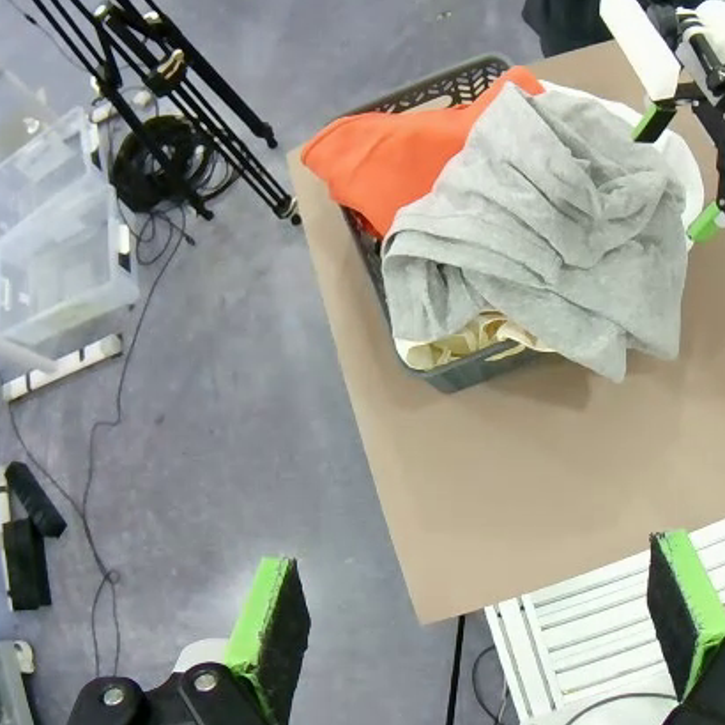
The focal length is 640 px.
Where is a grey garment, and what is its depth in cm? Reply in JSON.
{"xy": [550, 230], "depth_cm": 47.5}
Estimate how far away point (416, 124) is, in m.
0.55
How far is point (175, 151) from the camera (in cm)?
188.1
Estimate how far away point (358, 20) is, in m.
1.93
